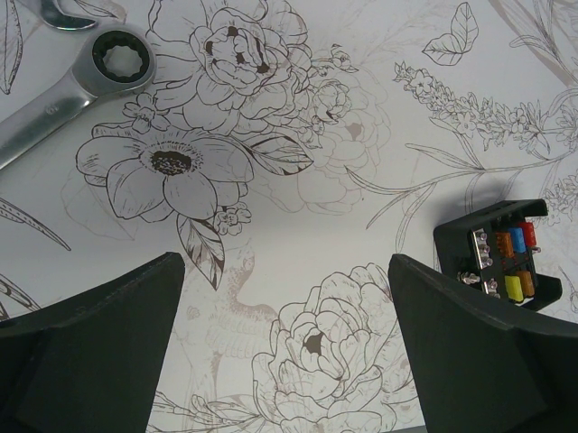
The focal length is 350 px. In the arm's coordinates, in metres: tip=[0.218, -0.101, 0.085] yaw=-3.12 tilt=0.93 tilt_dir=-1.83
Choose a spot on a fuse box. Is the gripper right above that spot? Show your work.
Fuse box: pixel (489, 248)
Spot straight below the gripper: (235, 246)
Gap right in the image ~ 0.186 m
Gap up in the image ~ -0.006 m
Image right, in the arm's axes = (cos(yaw), sin(yaw)) = (cos(-3.12), sin(-3.12)) = (-1.000, -0.022)
Image up, in the arm's axes = (-sin(yaw), cos(yaw)) = (0.022, -1.000)
Move = gap right * image right + gap up * image up = 0.186 * (-1.000, -0.022) + (-0.006) * (0.022, -1.000) = (-0.186, 0.002) m
Goal = tip + move = (0.218, -0.101) + (-0.186, 0.002) = (0.032, -0.099) m
Distance to move = sqrt((-0.186)**2 + 0.002**2) = 0.186 m
Lined up (within 0.02 m)? 0.186 >= 0.02, so no
